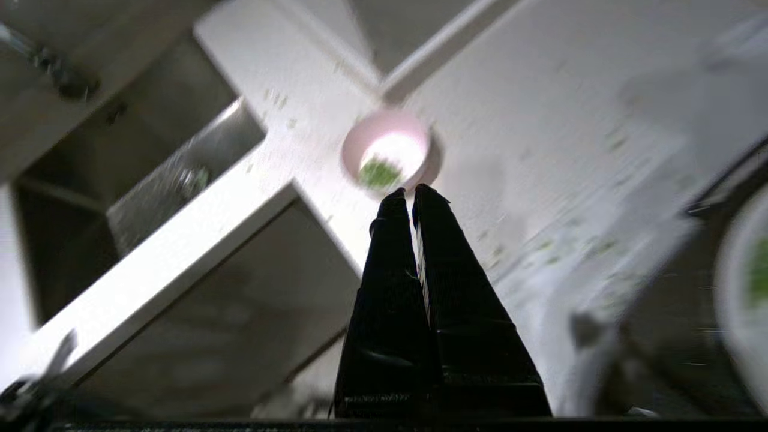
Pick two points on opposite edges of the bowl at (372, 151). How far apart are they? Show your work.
Actual size ≈ 11.5 cm
Edge pixels: (342, 151), (428, 151)
Apparent size = 428 − 342 = 86 px
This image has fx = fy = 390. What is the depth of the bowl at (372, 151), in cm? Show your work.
Distance = focal length × actual size ÷ apparent size = 390 × 11.5 ÷ 86 = 52.2 cm
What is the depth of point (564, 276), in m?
0.417
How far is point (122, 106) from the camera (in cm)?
83.6
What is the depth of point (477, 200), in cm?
48.1
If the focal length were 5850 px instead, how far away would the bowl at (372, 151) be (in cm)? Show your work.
Distance = focal length × actual size ÷ apparent size = 5850 × 11.5 ÷ 86 = 782.3 cm
